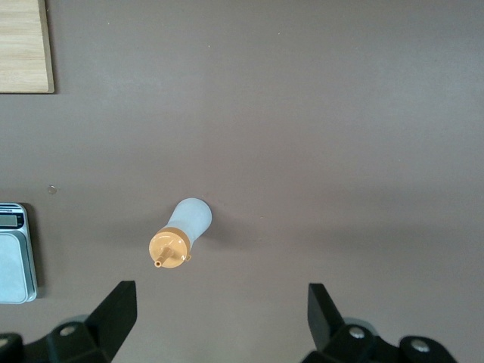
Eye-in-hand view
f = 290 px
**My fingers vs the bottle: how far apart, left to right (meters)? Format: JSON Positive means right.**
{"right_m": -0.085}

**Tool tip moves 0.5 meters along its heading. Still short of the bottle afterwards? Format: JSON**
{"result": false}

